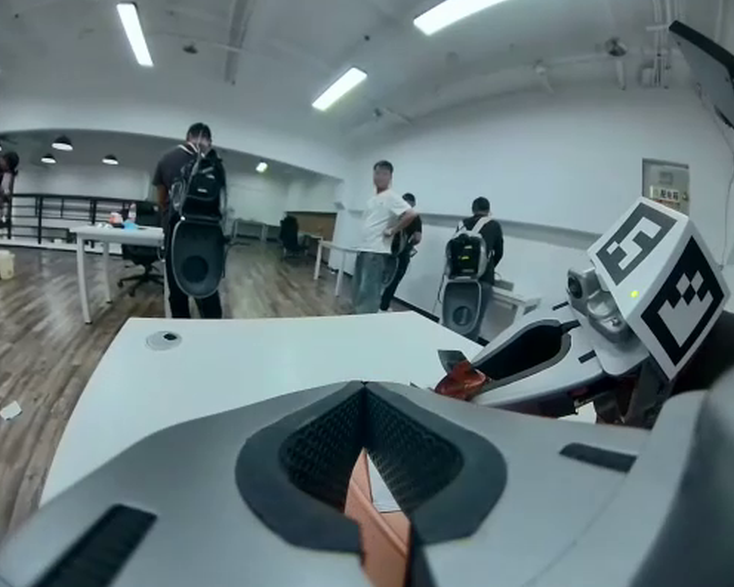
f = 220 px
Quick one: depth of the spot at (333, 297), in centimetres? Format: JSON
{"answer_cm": 319.2}
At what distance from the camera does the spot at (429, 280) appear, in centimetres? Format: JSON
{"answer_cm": 307.2}
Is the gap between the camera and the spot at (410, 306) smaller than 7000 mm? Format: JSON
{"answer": true}
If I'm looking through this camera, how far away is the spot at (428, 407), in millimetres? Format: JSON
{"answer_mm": 80}
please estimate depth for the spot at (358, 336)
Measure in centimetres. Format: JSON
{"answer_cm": 52.4}
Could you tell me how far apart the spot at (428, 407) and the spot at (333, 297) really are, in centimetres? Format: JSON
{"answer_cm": 315.1}
